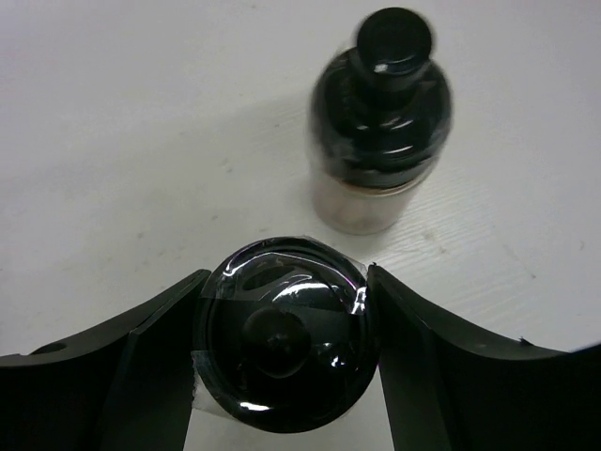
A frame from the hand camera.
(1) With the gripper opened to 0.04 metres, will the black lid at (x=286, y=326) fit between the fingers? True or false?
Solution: false
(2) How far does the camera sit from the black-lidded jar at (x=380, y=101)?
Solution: Depth: 0.128 metres.
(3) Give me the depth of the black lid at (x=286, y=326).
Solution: Close to 0.088 metres.
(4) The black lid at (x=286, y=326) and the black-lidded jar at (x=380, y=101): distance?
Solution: roughly 0.084 metres
